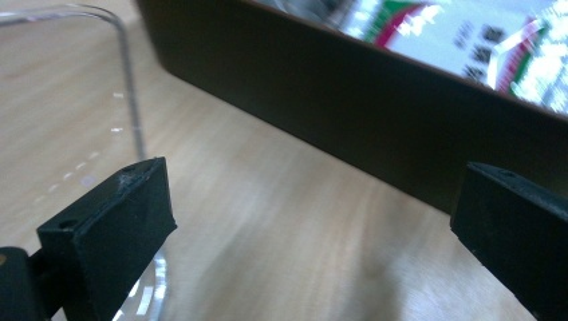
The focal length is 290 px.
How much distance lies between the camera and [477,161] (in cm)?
10.1

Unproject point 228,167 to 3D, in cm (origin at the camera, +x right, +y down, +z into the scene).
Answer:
(-2.7, 0.3, 14.1)

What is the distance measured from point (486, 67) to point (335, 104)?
2.23 inches

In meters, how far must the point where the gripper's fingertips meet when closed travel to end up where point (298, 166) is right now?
0.029

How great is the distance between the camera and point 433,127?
10.2 cm

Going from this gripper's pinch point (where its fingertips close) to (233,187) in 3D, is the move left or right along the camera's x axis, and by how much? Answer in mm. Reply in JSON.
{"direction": "left", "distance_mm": 33}

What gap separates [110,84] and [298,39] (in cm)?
12.6

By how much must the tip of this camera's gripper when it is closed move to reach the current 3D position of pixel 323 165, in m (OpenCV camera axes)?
(0.010, -0.005, 0.029)

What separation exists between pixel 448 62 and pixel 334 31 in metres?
0.048

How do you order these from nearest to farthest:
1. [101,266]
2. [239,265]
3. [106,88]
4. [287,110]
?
[101,266] < [239,265] < [287,110] < [106,88]

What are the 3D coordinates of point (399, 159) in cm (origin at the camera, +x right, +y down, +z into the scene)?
(4.8, 0.0, 12.1)

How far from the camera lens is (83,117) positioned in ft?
0.513

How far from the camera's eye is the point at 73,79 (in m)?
0.173

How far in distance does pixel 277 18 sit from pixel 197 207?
8.4 centimetres

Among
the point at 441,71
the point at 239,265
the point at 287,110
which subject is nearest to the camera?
the point at 441,71

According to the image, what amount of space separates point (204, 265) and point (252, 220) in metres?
0.026

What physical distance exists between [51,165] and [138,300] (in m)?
0.083

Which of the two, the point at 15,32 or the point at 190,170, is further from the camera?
the point at 15,32

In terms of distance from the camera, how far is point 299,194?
13.3 cm

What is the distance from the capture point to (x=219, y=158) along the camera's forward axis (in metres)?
0.143

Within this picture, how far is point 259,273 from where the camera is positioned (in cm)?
11.4

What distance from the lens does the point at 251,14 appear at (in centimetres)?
11.0

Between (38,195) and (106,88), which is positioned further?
(106,88)

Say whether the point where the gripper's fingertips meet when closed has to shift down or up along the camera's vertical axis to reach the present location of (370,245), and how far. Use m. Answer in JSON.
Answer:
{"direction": "down", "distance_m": 0.028}

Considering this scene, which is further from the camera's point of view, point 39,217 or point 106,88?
point 106,88

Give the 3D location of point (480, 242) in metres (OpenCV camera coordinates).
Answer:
(0.052, 0.022, 0.076)

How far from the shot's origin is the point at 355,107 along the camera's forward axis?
11.4 cm
